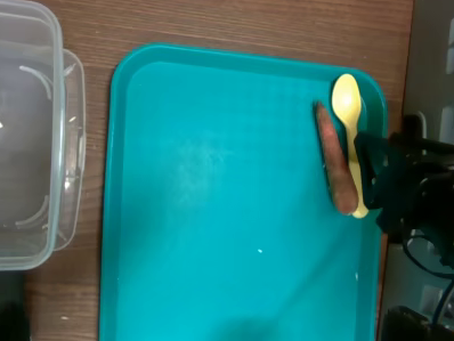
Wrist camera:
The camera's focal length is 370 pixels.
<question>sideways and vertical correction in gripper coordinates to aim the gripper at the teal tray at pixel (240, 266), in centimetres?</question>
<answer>Move the gripper 3.6 cm to the right and 17.6 cm down.</answer>
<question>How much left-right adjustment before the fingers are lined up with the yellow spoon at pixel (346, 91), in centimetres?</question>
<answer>15.3 cm to the right, roughly.</answer>
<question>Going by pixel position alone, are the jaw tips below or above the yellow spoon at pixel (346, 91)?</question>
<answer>In the 2D image, the jaw tips are below the yellow spoon at pixel (346, 91).</answer>
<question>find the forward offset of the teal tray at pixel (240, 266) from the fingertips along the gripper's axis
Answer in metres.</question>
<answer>0.248 m more.</answer>
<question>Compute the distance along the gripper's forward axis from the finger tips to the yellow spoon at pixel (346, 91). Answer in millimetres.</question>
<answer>Around 340 mm to go.</answer>
